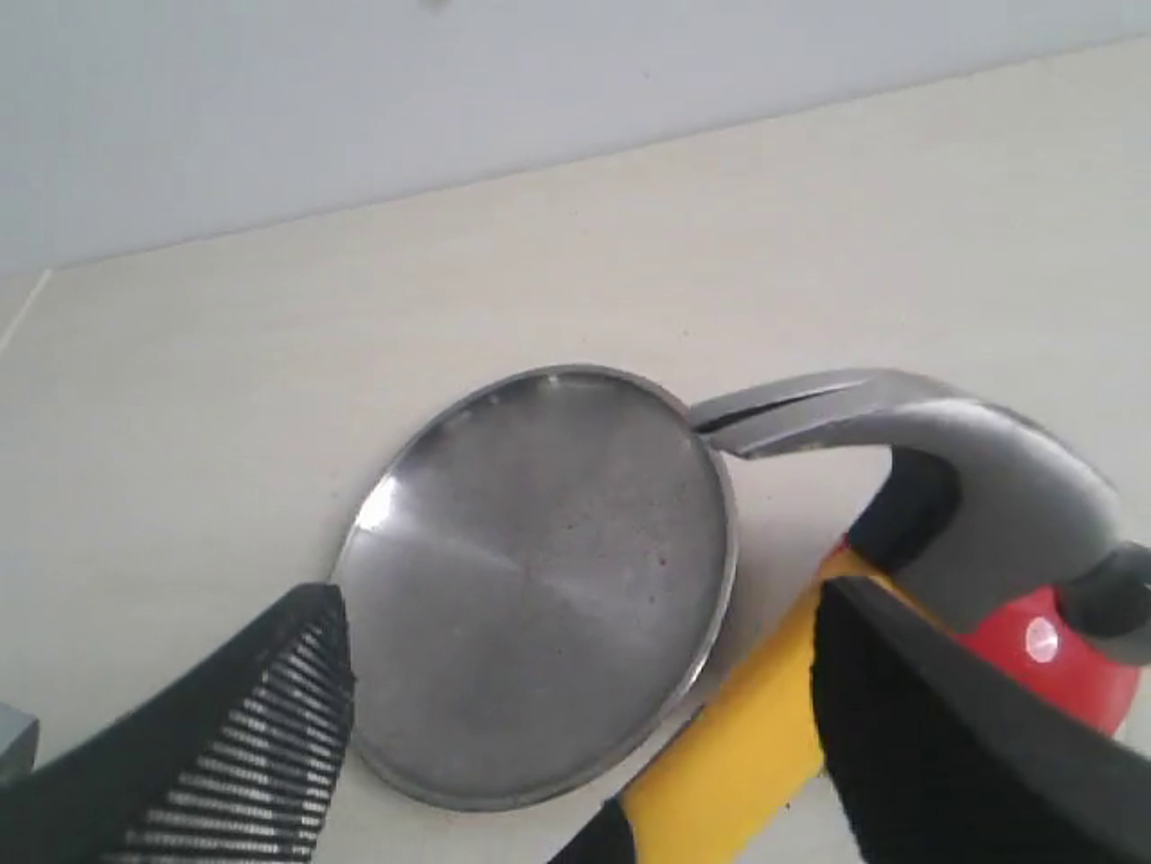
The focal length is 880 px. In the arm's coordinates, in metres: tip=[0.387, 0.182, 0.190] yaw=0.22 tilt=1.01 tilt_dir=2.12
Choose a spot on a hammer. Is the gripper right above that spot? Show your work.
Hammer: at (984, 513)
Spot straight below the gripper: (754, 757)
Offset right in the image ≈ 0.054 m
Offset up in the image ≈ 0.043 m
Image right, in the arm's axes = (cos(yaw), sin(yaw)) = (cos(0.22), sin(0.22)) = (0.976, 0.218)
Image up, in the arm's axes = (-sin(yaw), cos(yaw)) = (-0.218, 0.976)
Move = offset right · image right + offset up · image up = 0.054 · (0.976, 0.218) + 0.043 · (-0.218, 0.976) = (0.043, 0.054) m
Target = tip + move = (0.387, 0.182) + (0.043, 0.054) = (0.430, 0.236) m
Length of the move = √(0.043² + 0.054²) = 0.069 m
Lined up (within 0.02 m)? 0.069 ≥ 0.02, so no
